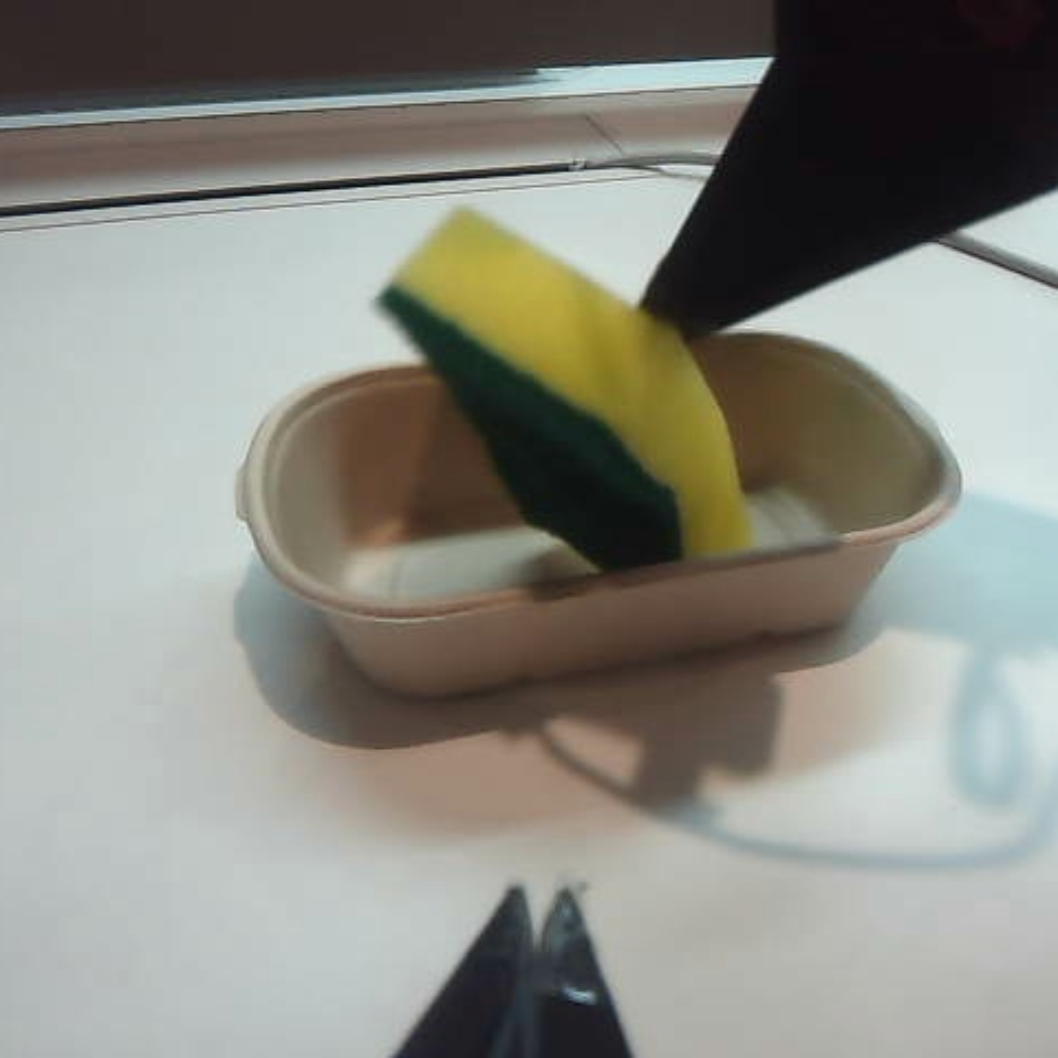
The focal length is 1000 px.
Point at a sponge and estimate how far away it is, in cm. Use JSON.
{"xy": [580, 386], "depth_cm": 20.5}
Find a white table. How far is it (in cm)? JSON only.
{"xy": [117, 838], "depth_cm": 22.8}
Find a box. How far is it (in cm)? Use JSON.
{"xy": [580, 629], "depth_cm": 24.5}
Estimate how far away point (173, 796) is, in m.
0.237
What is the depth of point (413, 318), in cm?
20.7
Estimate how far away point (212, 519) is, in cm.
31.7
